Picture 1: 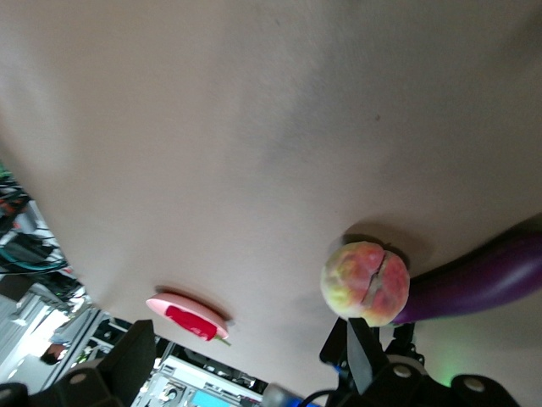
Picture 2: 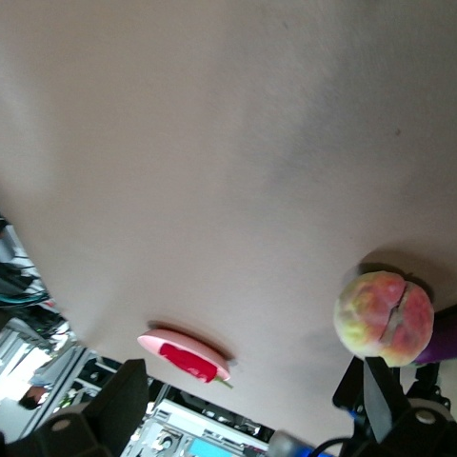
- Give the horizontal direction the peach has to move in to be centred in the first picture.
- left
